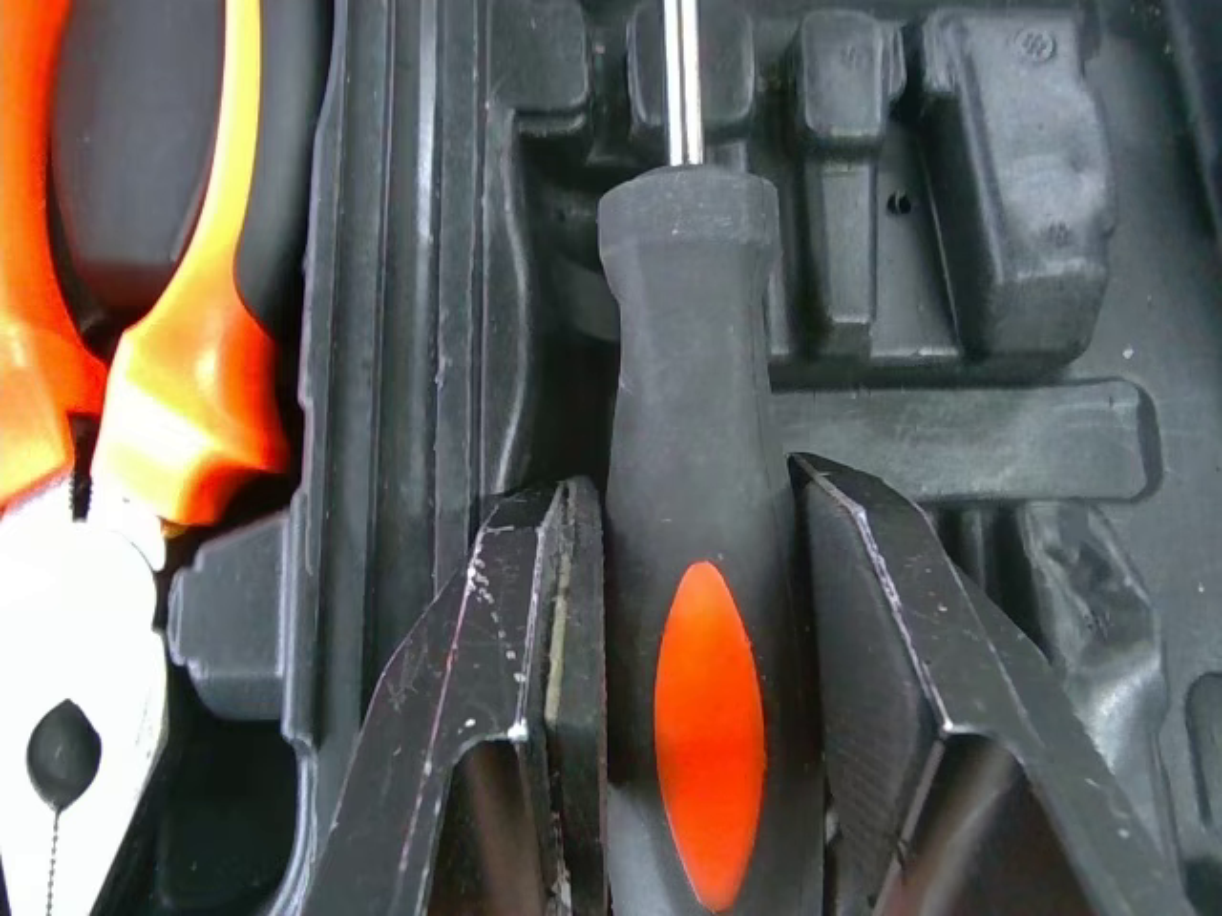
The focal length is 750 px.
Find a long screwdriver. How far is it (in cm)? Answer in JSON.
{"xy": [703, 630], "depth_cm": 7.7}
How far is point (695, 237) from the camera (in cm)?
8.9
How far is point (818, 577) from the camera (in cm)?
8.2
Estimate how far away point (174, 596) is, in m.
0.093
